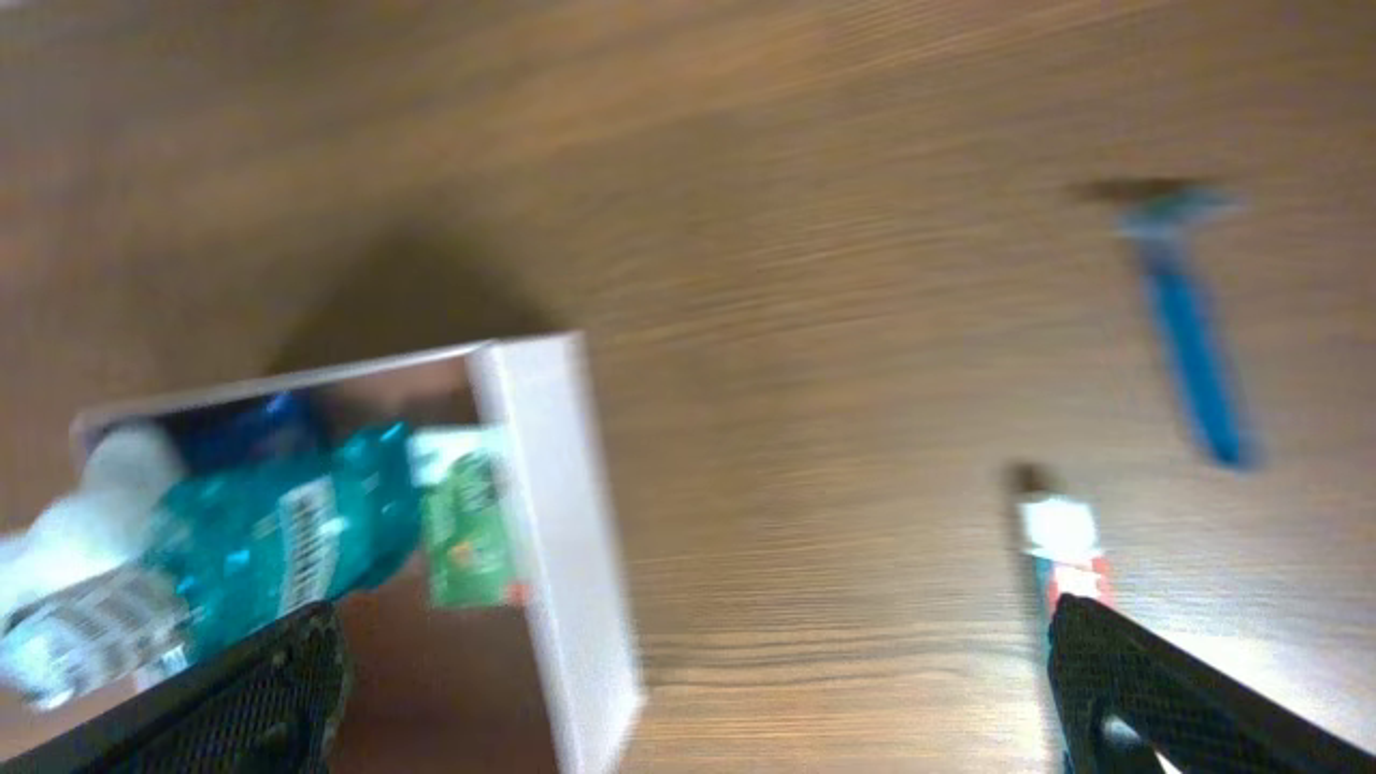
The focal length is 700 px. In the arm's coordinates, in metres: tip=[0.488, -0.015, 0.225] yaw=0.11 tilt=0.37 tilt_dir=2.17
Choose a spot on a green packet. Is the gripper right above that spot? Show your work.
Green packet: at (476, 581)
Spot straight below the gripper: (776, 409)
Gap right in the image ≈ -0.140 m
Gap up in the image ≈ -0.084 m
Image right, in the arm's axes = (cos(yaw), sin(yaw)) = (cos(0.11), sin(0.11)) = (0.994, 0.110)
Image up, in the arm's axes = (-sin(yaw), cos(yaw)) = (-0.110, 0.994)
Move = gap right × image right + gap up × image up = -0.140 × (0.994, 0.110) + (-0.084) × (-0.110, 0.994) = (-0.130, -0.099) m
New position = tip + move = (0.488, -0.015) + (-0.130, -0.099) = (0.358, -0.114) m
Length of the move = √((-0.130)² + (-0.099)²) = 0.163 m
Lined up (within 0.02 m)? 0.163 ≥ 0.02, so no
